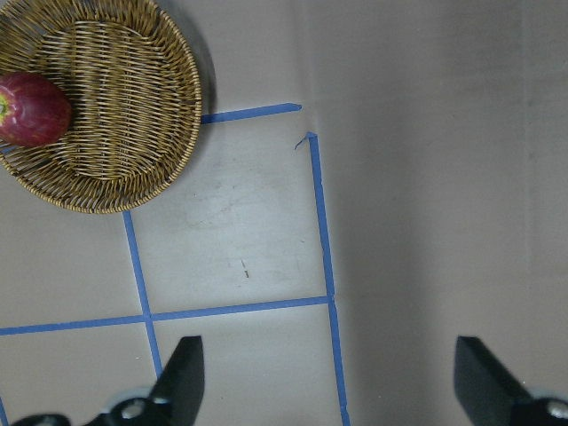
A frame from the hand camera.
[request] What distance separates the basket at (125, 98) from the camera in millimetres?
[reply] 459 mm
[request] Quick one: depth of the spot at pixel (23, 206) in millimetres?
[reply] 497 mm
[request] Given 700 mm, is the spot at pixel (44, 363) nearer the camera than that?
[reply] yes
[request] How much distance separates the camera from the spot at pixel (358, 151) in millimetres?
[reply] 468 mm
